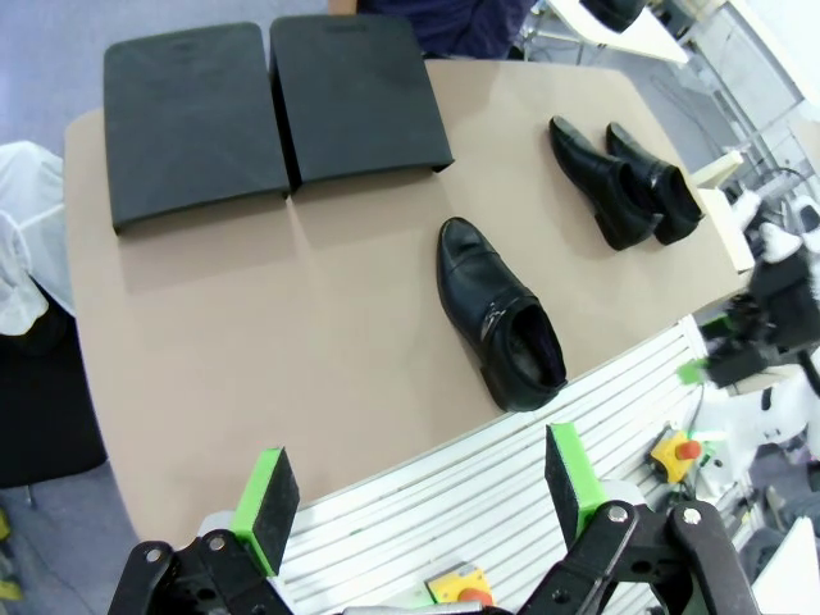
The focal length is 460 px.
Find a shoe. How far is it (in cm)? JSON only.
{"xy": [491, 308], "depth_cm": 54.1}
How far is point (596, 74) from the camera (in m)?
0.92
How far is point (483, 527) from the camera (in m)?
0.67
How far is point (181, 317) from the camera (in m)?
0.49
